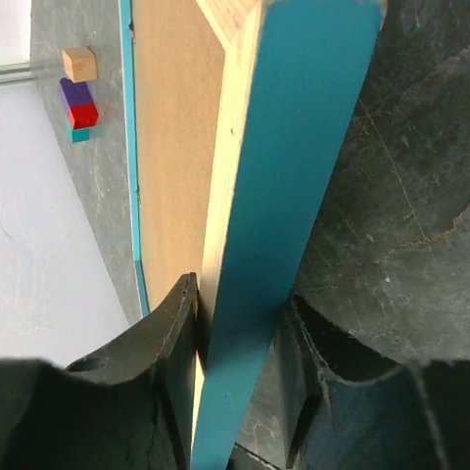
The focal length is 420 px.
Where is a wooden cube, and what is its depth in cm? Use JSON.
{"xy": [79, 58], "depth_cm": 48.5}
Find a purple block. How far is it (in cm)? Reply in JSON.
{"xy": [76, 97], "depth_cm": 55.2}
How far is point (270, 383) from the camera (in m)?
0.383
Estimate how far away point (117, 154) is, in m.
0.548
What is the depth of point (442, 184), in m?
0.183
